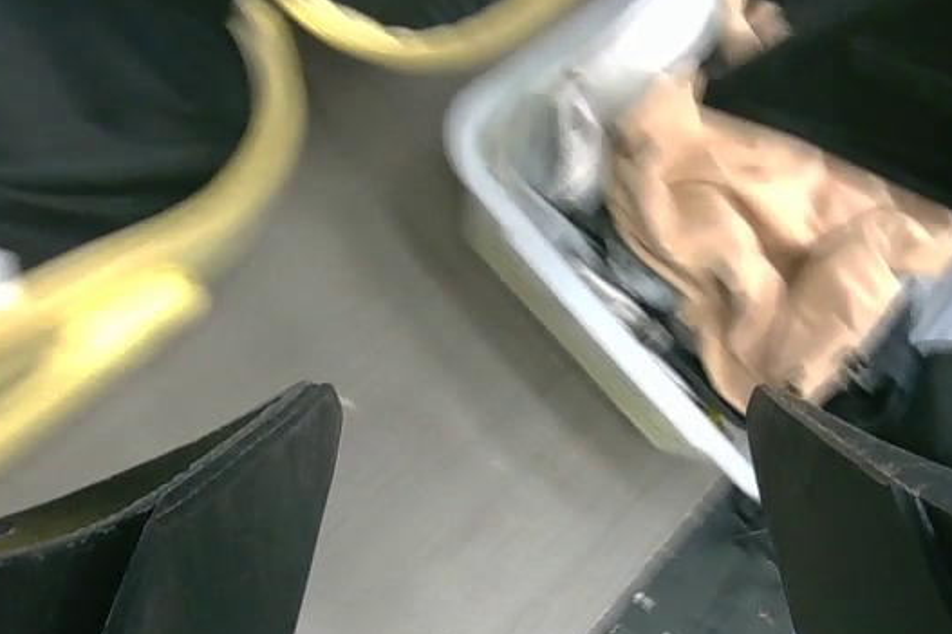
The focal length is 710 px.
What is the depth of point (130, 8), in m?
0.315
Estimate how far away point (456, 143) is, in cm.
32.8
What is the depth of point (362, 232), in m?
0.403
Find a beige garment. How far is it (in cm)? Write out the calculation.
Position in the image: (784, 246)
Opposite edges: (609, 189), (874, 324)
Span in the image = √((874 − 609)² + (324 − 189)²) = 297 px
True span ≈ 15.6 cm
Depth = focal length × true span / span in the image = 710 × 15.6 / 297 = 37.3 cm
